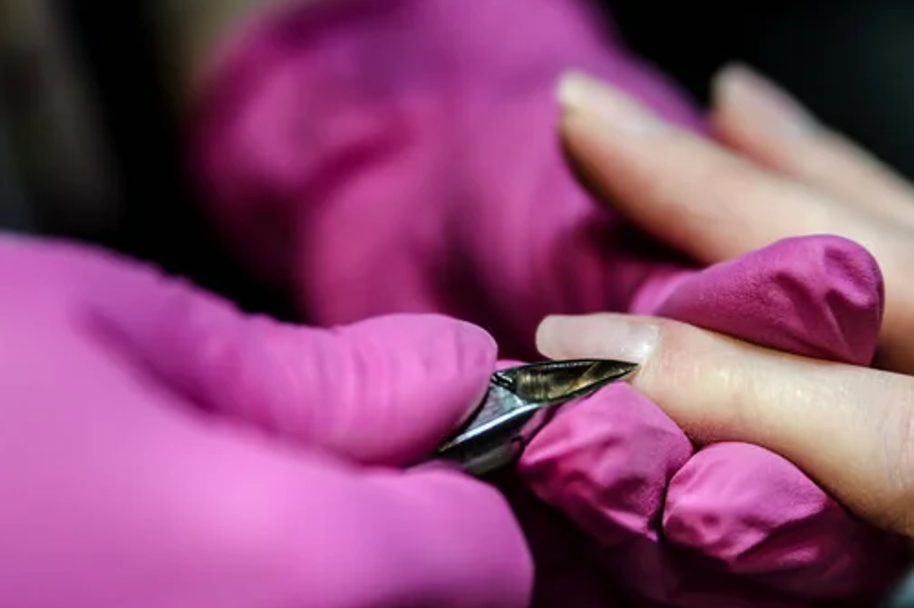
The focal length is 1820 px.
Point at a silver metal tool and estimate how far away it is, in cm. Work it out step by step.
Position in the image: (523, 409)
Edge pixels: (445, 459), (635, 364)
Apparent span = √((635 - 445)² + (459 - 364)²) = 212 px
Physical span ≈ 2.3 cm
Distance from the camera = focal length · physical span / apparent span = 1820 · 2.3 / 212 = 19.7 cm
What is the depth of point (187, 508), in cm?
16.5
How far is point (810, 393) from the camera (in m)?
0.21
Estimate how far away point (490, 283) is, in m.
0.27
